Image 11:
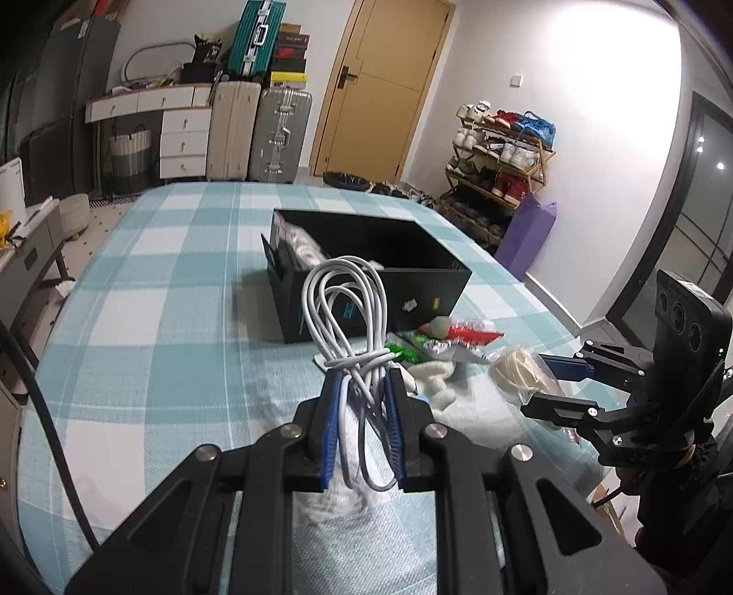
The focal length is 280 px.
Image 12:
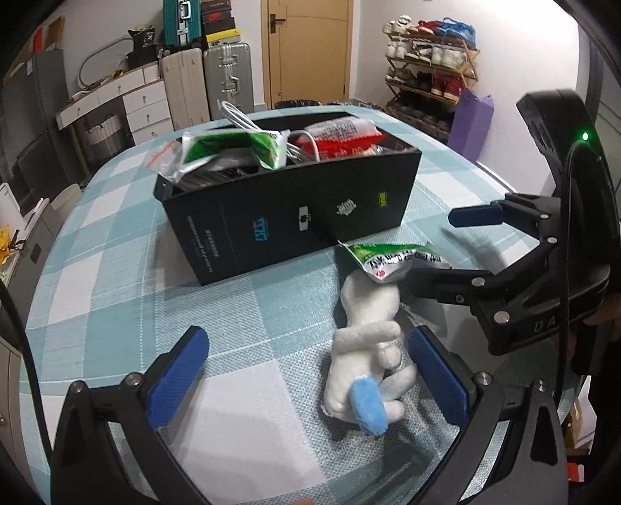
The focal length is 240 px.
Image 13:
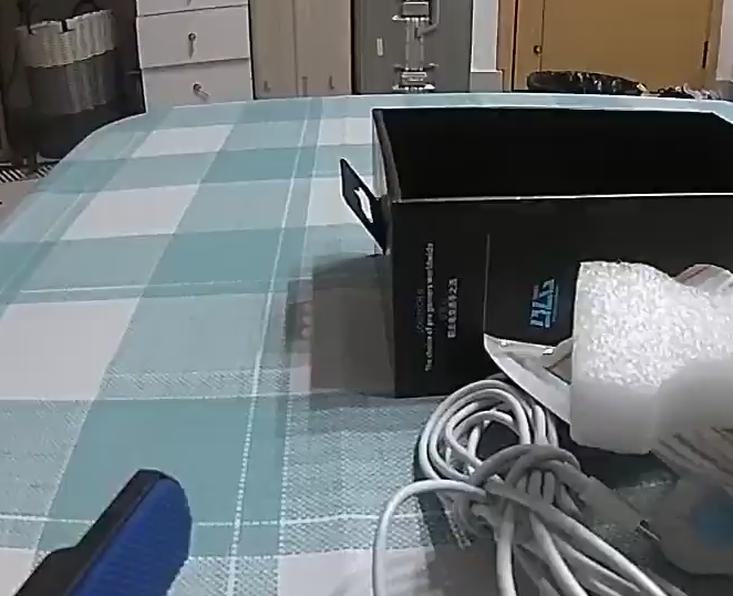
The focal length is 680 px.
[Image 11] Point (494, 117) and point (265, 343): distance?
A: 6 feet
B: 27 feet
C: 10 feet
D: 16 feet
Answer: A
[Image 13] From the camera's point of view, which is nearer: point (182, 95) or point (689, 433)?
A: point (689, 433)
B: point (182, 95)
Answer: A
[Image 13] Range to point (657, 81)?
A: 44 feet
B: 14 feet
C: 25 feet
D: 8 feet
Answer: D
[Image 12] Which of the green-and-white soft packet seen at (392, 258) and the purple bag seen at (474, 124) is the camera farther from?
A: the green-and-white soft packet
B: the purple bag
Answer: B
